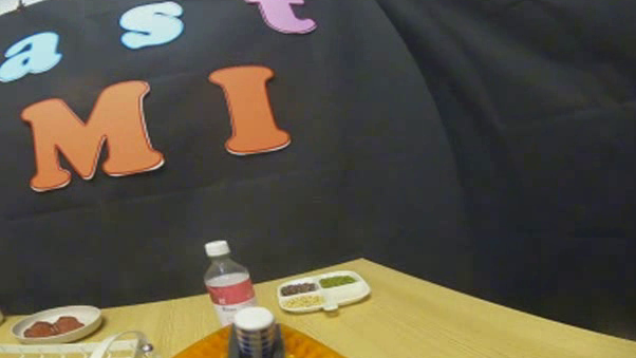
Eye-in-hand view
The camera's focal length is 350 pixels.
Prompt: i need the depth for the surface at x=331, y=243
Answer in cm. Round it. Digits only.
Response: 85

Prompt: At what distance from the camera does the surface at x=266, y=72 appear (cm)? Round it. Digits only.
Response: 84

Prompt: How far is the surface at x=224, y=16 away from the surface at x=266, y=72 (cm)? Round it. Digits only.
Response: 23

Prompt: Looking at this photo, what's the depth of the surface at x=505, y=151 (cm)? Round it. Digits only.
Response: 80

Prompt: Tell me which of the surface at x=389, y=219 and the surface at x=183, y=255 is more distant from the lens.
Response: surface at x=389, y=219

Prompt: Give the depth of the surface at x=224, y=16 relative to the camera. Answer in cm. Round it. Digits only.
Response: 83

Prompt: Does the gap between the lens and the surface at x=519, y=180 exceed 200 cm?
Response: No.

